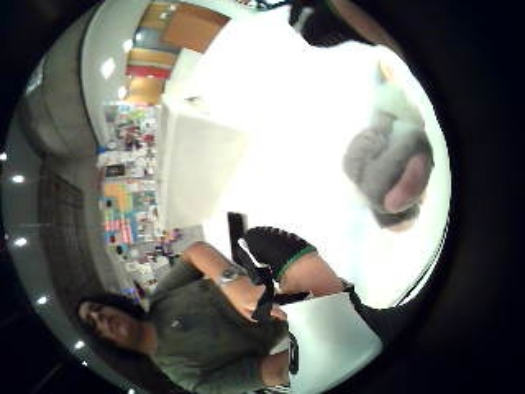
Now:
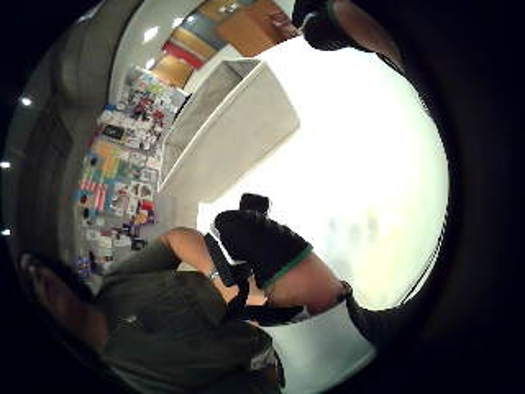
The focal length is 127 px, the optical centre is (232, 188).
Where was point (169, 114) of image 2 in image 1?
[158, 133]
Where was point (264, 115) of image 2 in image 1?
[204, 153]
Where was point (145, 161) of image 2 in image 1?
[154, 185]
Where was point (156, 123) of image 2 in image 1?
[151, 146]
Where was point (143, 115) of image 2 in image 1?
[136, 144]
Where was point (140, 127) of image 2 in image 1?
[137, 156]
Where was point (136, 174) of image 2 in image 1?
[152, 199]
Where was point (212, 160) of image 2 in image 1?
[185, 199]
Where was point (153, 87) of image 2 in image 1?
[133, 115]
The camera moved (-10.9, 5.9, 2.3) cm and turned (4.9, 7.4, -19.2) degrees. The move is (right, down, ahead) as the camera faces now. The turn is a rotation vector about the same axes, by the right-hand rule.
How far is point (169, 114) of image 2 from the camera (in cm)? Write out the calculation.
Match in image 1: (158, 133)
Lens distortion: too large to triangulate
Depth by eye ≈ 243.2 cm
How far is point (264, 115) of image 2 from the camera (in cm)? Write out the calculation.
Match in image 1: (204, 153)
Lens distortion: too large to triangulate
Depth by eye ≈ 18.7 cm
